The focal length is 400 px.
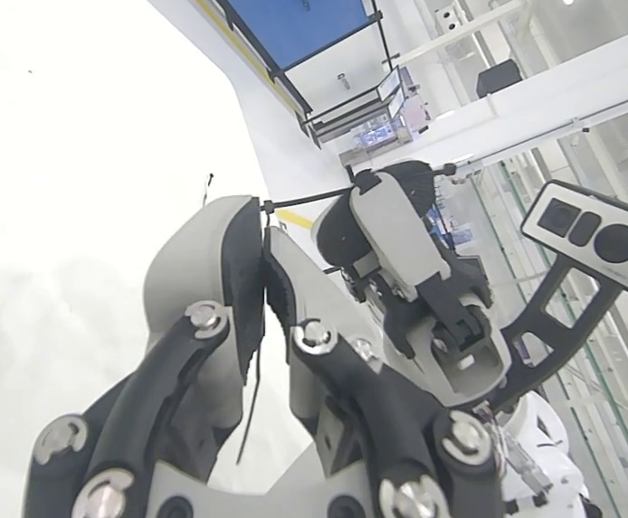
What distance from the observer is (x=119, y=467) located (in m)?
0.063

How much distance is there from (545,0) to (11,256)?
4.838 meters

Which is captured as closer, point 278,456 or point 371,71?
point 278,456

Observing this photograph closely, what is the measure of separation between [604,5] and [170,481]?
4.480 m

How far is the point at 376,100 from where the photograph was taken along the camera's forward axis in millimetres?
3485

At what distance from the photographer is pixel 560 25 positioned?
3.740 metres

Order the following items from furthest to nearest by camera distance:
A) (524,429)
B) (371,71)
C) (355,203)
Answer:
(371,71) > (524,429) > (355,203)

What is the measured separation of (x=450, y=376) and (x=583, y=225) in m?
0.106

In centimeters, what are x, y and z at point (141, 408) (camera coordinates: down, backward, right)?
(2.6, -7.1, -3.1)

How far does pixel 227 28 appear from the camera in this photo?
2.392 meters

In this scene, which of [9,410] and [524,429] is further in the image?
[524,429]

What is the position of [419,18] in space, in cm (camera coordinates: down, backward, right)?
(-247.9, -397.8, 103.9)

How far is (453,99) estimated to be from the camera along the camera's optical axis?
13.265 ft

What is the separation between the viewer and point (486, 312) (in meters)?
0.191

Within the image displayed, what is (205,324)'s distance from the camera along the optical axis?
88 mm

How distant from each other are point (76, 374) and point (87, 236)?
0.312 feet

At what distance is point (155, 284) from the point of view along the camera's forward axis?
3.93 inches
